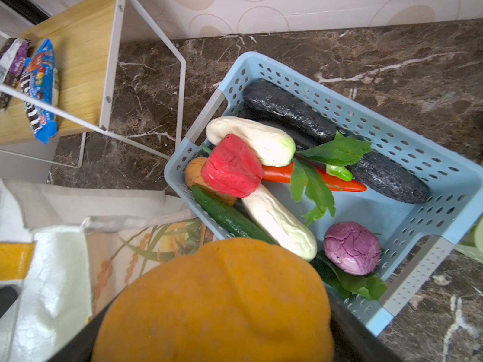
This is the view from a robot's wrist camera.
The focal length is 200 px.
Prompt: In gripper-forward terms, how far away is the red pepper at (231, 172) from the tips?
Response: 0.152 m

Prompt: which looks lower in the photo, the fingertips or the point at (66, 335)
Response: the point at (66, 335)

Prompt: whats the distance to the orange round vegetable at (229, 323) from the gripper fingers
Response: 0.039 m

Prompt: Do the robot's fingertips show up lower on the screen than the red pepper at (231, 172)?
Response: yes

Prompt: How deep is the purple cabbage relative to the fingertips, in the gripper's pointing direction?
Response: 0.107 m

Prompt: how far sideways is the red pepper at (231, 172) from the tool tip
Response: right: 0.011 m

